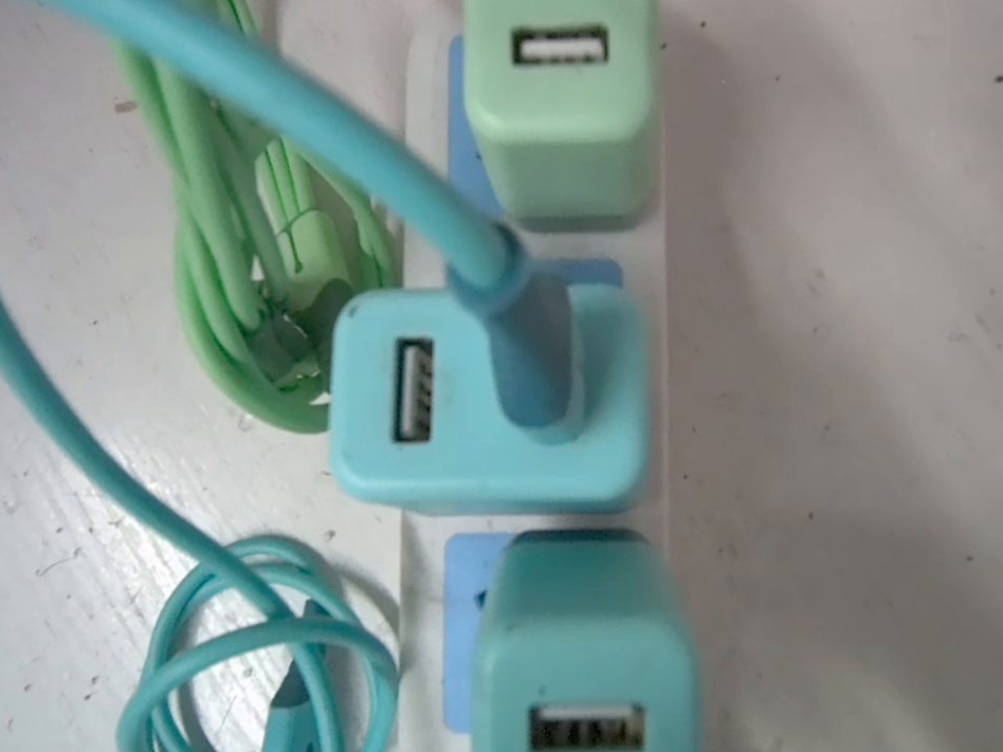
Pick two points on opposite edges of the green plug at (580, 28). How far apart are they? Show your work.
Actual span ≈ 2.5 cm
Opposite edges: (465, 28), (657, 29)
Apparent span = √((657 - 465)² + (29 - 28)²) = 192 px
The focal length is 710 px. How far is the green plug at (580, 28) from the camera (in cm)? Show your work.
Depth = focal length × actual span / apparent span = 710 × 2.5 / 192 = 9.2 cm
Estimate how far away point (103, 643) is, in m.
0.16
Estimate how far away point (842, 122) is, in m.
0.17
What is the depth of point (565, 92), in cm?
9.1
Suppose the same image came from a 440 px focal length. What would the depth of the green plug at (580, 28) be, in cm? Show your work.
Depth = focal length × actual span / apparent span = 440 × 2.5 / 192 = 5.7 cm
